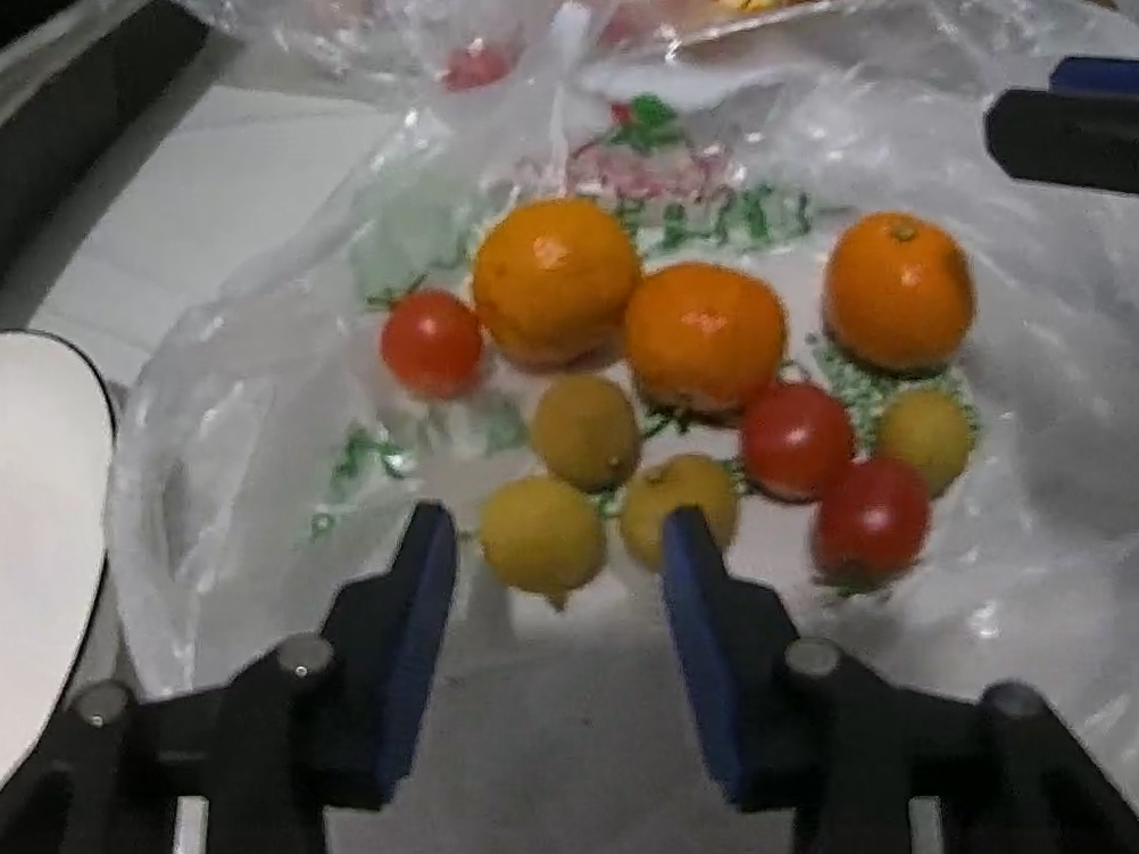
Query: Locate a small yellow fruit and estimate the distance from the camera (cm). Return JSON.
Result: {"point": [543, 535], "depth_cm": 13.6}
